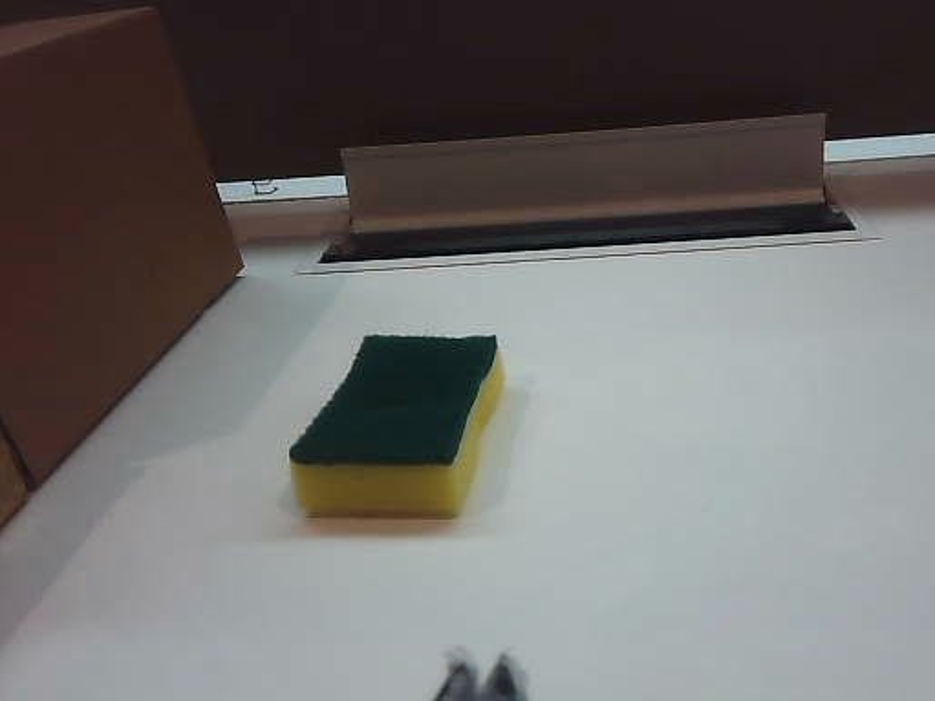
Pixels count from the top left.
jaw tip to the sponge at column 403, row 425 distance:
0.268 metres.
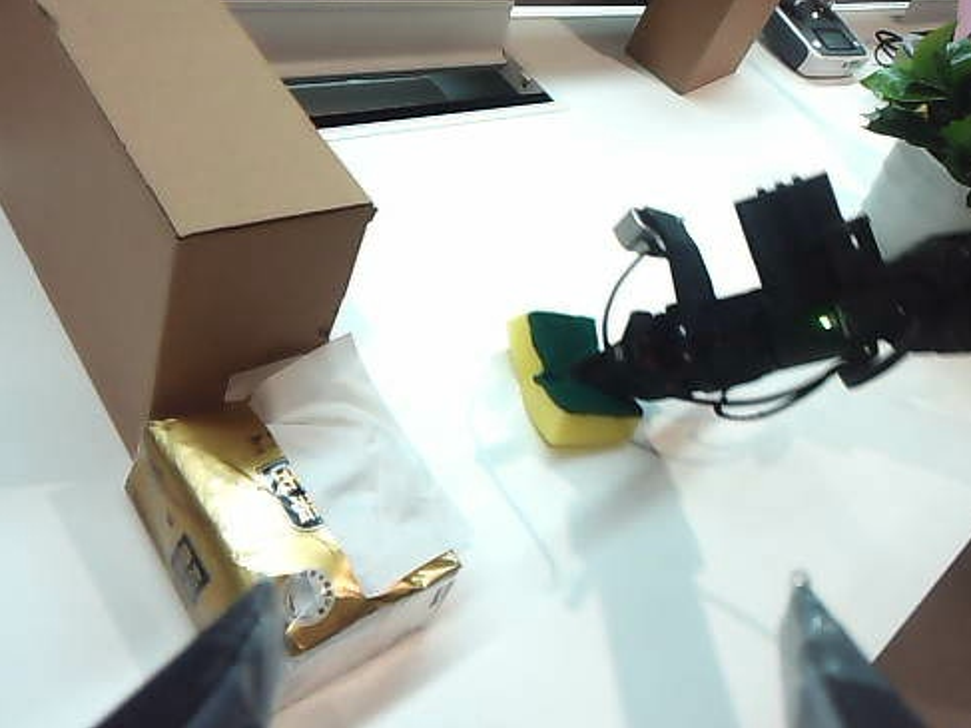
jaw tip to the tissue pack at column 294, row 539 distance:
0.354 metres.
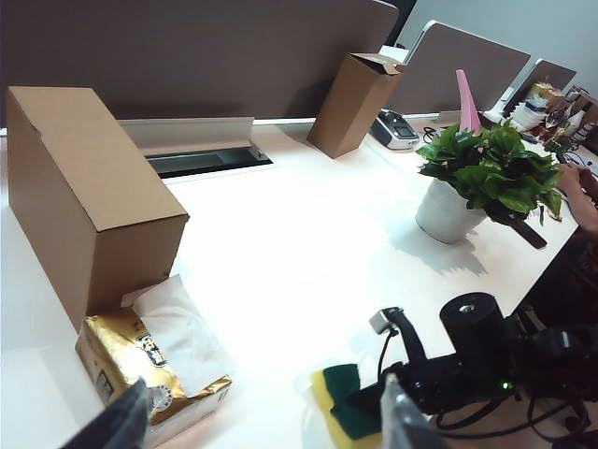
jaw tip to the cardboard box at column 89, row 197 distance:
0.359 metres.
